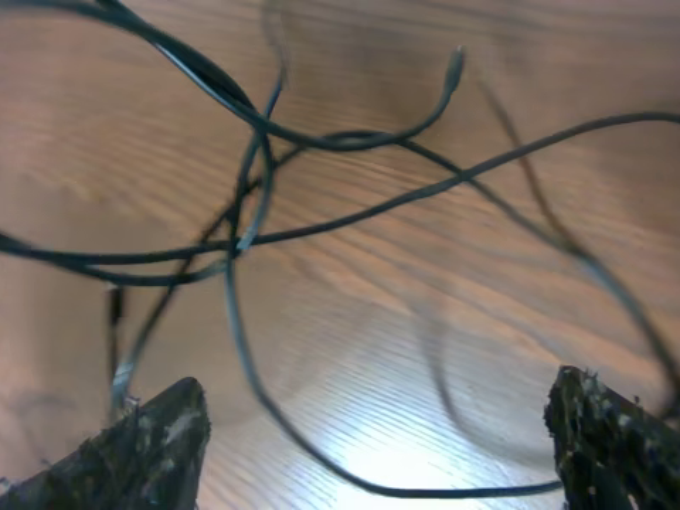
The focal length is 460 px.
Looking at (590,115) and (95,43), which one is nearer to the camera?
(590,115)

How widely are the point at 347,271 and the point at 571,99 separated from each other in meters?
0.18

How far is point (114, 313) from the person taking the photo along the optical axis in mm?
428

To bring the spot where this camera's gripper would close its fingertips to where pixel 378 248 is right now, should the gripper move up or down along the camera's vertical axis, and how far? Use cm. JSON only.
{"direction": "up", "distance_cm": 3.9}

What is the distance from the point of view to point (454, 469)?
0.894ft

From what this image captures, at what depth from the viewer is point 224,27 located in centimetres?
41.7

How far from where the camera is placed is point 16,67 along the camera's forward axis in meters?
0.57

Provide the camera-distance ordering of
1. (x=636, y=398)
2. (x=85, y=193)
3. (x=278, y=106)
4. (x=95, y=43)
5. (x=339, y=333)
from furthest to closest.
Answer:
(x=95, y=43) > (x=85, y=193) > (x=278, y=106) > (x=339, y=333) > (x=636, y=398)

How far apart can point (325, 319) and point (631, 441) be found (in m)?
0.27

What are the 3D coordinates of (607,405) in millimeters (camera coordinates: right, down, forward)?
(44, 25, 74)

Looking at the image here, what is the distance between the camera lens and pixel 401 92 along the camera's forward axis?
0.33 metres

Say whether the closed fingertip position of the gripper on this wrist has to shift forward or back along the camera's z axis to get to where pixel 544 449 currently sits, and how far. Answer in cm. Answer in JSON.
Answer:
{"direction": "forward", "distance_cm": 15.7}

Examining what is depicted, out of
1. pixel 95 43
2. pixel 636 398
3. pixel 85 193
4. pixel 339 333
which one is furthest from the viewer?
pixel 95 43

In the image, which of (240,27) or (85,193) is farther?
(85,193)

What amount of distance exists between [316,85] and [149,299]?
0.759 feet

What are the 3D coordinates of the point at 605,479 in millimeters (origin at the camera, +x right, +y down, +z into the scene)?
(46, 39, 76)

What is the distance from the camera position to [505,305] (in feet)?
0.89

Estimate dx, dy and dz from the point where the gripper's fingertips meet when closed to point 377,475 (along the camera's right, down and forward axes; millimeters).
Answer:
(19, 107, 199)

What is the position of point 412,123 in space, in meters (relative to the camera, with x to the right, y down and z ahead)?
(0.051, -0.091, 0.318)

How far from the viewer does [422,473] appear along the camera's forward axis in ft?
0.92

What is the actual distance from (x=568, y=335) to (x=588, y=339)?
0.034 feet

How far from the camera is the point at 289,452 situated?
12.83 inches

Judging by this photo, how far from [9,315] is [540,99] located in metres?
0.55

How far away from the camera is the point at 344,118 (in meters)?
0.34

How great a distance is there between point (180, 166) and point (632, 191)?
35.1cm

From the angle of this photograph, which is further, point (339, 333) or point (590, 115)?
point (339, 333)

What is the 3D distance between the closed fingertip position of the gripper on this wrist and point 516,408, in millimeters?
200
